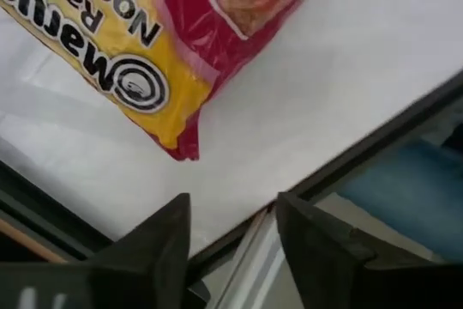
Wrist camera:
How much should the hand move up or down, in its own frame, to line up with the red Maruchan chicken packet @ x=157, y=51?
up by 5.7 centimeters
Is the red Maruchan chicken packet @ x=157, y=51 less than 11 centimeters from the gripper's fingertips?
yes
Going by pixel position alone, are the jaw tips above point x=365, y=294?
yes
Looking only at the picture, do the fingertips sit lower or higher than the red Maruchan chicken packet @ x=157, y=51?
lower
